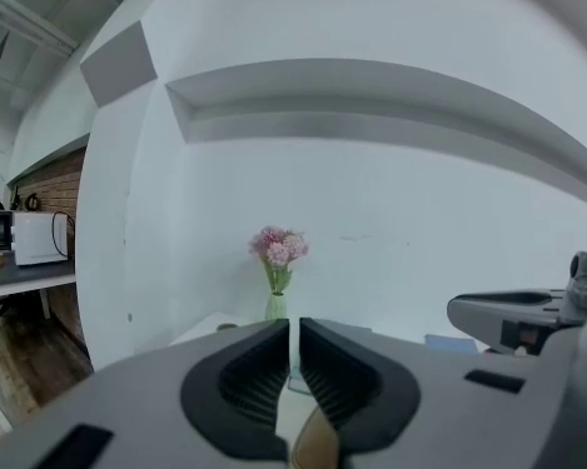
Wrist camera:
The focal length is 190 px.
**Where along the depth axis is the surface at (x=285, y=65), counting from the camera (inches)? Just the number.**
14.7

**Give the 3D distance separating the surface at (x=285, y=65) and the surface at (x=409, y=141). In inches, please. Just the number.**
15.7

**I want to know how far the surface at (x=427, y=91) is from the surface at (x=338, y=170). In inches, please. Just the number.**
13.5

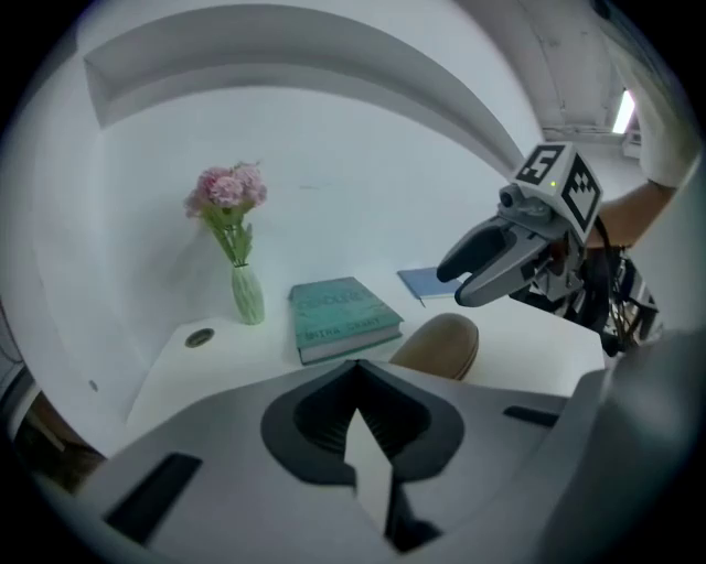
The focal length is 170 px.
**Where along the depth axis is the surface at (x=456, y=173), counting from the camera (inches)? Just the number.**
21.6

**Give the 3D distance separating the case seen at (x=441, y=344) and the surface at (x=308, y=282). In inches, please. Just the number.**
13.9

**I want to know how far the surface at (x=480, y=250) is from the surface at (x=456, y=173). In inches, please. Just the number.**
23.6

